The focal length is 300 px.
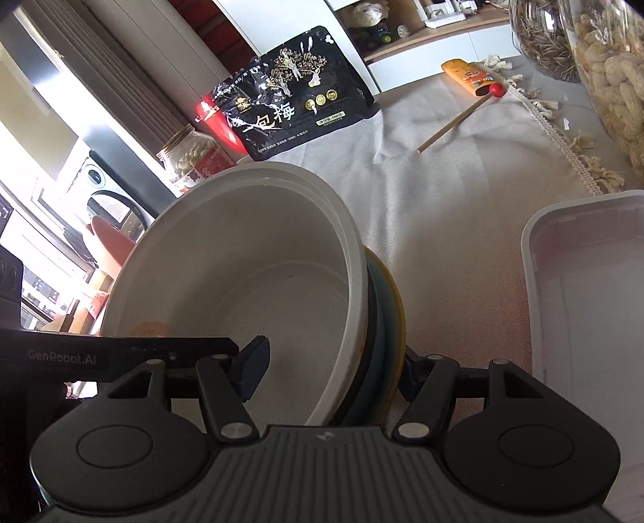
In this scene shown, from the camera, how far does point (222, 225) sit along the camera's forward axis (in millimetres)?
147

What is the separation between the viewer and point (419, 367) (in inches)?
3.51

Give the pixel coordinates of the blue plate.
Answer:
(380, 334)

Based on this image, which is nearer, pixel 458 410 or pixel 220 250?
pixel 458 410

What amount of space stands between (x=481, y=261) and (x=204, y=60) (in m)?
1.651

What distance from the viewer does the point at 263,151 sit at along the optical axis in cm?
49.4

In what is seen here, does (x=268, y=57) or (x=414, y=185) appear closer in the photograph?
(x=414, y=185)

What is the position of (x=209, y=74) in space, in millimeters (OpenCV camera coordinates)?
(-602, -1028, 1236)

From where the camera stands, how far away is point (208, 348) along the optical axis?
122 millimetres

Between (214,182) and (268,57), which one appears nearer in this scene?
(214,182)

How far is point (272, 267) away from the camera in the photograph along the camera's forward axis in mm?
159

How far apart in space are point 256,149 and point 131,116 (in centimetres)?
111.7

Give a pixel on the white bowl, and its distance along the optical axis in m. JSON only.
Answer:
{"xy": [250, 274], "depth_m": 0.161}

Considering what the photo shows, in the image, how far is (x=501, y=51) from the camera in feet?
3.375

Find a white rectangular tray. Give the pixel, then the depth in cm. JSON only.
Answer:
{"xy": [583, 290], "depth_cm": 13.1}

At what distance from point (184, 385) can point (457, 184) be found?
0.247m

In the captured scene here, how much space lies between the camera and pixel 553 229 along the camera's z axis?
14.2 centimetres

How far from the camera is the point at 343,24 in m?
1.089

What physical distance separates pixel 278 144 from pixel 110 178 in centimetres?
151.6

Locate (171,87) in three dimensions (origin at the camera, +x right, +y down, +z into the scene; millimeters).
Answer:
(-824, -985, 1236)
